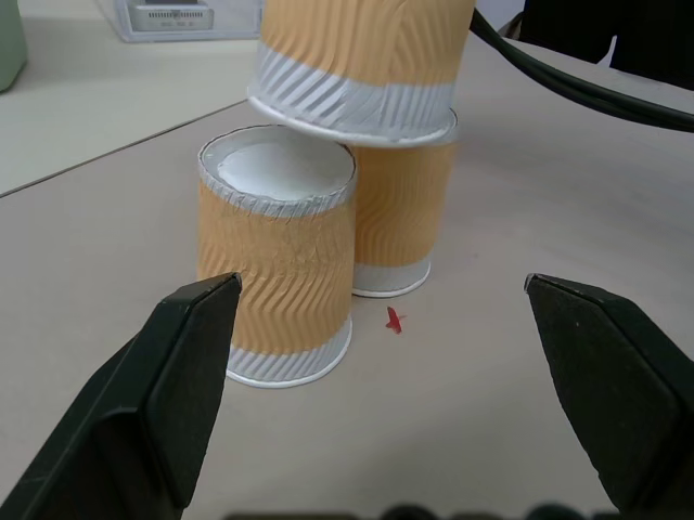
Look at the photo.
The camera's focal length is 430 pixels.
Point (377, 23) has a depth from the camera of 12 cm.
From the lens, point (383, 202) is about 19 cm away.
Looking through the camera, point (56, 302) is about 20 cm away.
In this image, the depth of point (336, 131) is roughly 14 cm.
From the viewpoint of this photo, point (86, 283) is 21 cm away.
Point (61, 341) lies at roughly 19 cm from the camera.
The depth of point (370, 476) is 16 cm.
